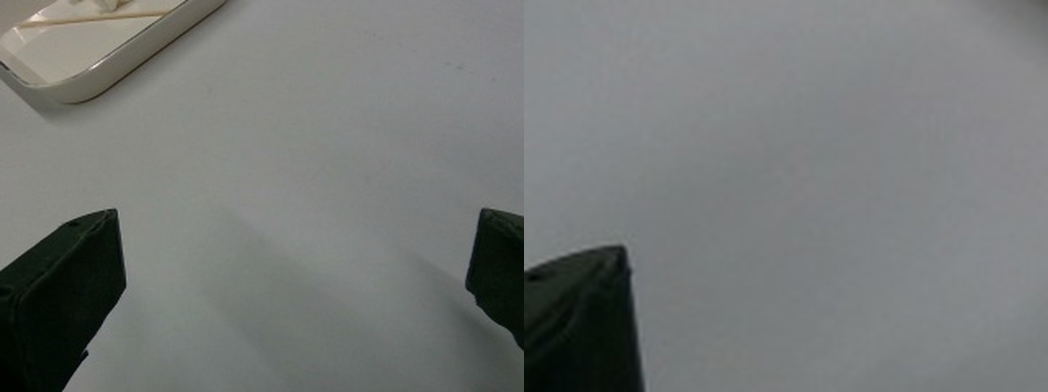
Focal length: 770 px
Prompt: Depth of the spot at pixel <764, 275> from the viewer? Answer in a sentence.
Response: It's roughly 0.155 metres from the lens.

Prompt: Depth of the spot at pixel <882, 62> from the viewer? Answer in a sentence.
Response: It's roughly 0.185 metres from the lens.

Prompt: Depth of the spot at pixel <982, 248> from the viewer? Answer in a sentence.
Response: It's roughly 0.152 metres from the lens.

